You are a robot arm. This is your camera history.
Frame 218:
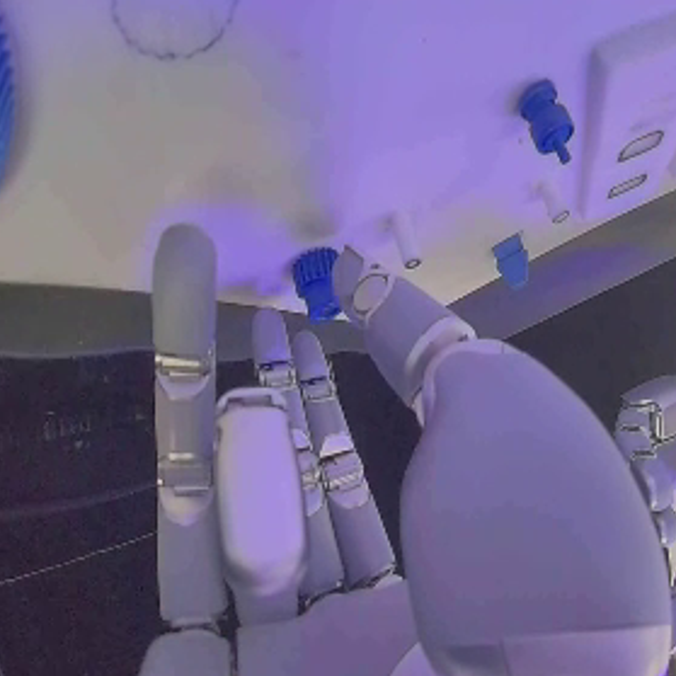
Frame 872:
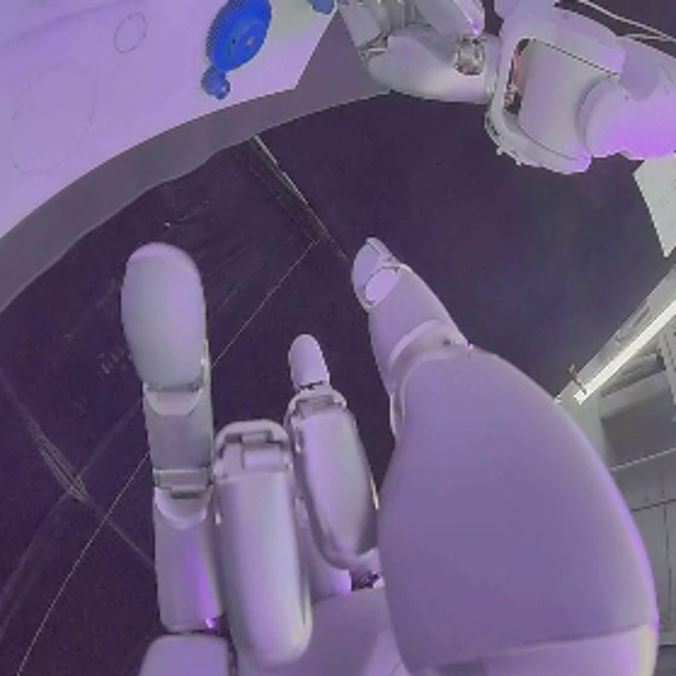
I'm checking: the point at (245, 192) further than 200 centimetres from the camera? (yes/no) No
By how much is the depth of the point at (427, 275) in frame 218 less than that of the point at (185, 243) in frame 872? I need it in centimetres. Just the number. 60.3
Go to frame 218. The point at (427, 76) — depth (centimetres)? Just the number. 7.7
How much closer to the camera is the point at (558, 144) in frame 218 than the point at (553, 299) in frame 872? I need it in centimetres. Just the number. 87.5
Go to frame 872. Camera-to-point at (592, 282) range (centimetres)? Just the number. 90.7
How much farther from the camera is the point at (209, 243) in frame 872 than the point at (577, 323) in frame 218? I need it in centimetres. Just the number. 31.5
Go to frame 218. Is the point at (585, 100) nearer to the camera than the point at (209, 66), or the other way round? point at (209, 66)
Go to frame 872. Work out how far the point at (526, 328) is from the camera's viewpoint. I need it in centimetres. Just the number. 101.0
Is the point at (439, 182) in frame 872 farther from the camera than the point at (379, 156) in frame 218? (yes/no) Yes
